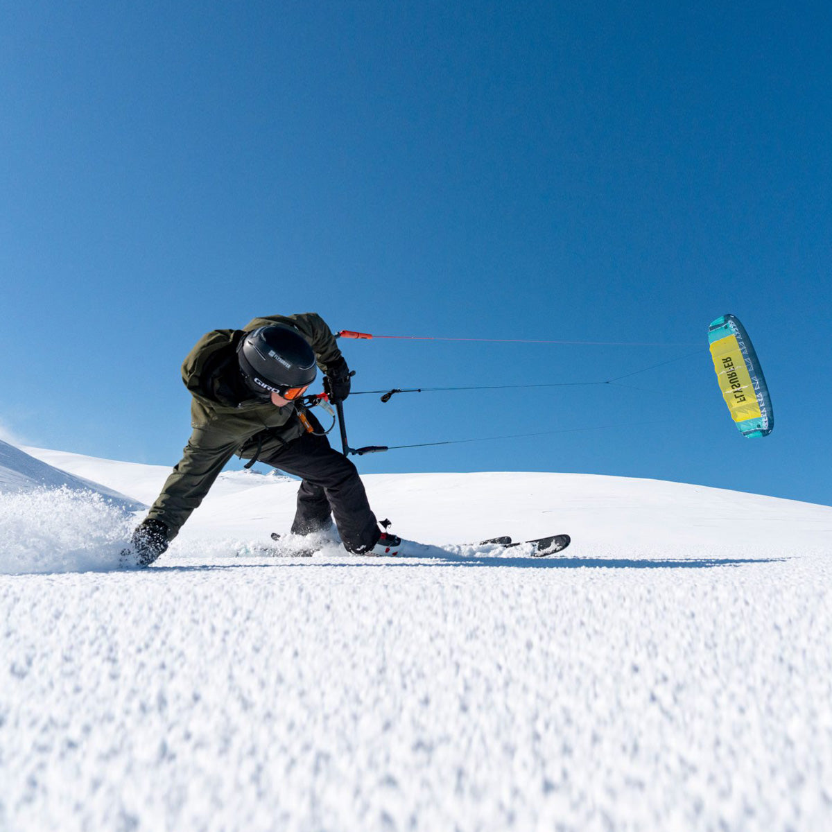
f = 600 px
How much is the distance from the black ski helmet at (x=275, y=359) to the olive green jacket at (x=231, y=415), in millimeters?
About 304 mm, straight-line.

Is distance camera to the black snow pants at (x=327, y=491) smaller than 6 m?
Yes.

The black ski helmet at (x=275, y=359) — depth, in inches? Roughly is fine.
Its depth is about 80 in.

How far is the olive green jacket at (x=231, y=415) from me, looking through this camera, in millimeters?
2163 mm from the camera.

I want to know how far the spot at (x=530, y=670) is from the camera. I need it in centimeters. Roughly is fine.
Close to 81 cm.

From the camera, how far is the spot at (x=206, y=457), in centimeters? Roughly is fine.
That's 219 cm.

